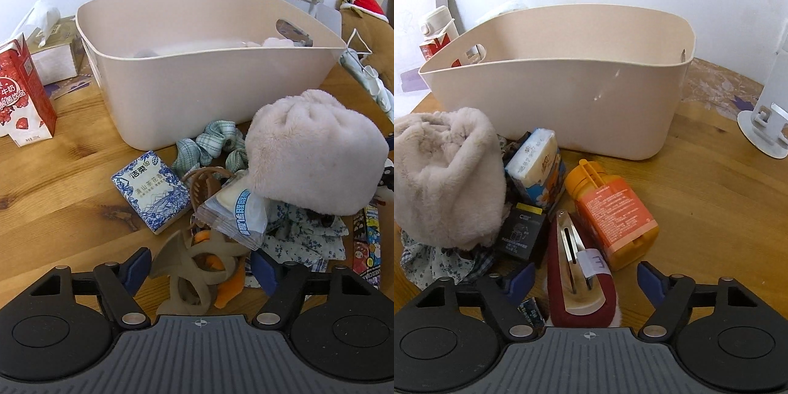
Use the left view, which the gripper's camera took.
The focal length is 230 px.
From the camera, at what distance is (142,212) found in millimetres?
185

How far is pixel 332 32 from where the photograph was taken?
0.206m

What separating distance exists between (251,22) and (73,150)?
13.79 inches

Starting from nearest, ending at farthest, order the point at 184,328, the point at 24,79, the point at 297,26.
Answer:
the point at 184,328 < the point at 24,79 < the point at 297,26

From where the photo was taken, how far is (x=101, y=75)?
0.493ft

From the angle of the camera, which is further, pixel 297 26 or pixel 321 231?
pixel 297 26

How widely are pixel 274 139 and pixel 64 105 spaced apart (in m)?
0.278

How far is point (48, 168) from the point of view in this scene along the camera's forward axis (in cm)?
21.4

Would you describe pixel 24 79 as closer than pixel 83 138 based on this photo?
Yes

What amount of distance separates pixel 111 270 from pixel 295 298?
7.5 centimetres

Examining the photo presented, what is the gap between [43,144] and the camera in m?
0.226

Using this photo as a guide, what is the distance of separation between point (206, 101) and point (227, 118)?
49mm

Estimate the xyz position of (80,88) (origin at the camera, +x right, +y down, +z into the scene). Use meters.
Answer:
(-0.167, -0.155, 0.268)

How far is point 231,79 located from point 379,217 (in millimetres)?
252

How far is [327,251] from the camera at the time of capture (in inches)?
7.12

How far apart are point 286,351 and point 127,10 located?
35.6cm

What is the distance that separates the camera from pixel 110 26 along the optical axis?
8.88 inches

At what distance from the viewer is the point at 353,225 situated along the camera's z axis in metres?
0.221

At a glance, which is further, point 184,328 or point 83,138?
point 83,138

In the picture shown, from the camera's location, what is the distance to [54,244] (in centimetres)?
18.4

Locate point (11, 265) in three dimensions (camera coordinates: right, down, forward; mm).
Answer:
(-191, 71, 167)

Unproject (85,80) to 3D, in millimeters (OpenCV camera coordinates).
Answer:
(-164, -171, 275)

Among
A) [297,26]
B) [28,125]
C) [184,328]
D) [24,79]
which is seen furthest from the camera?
[297,26]
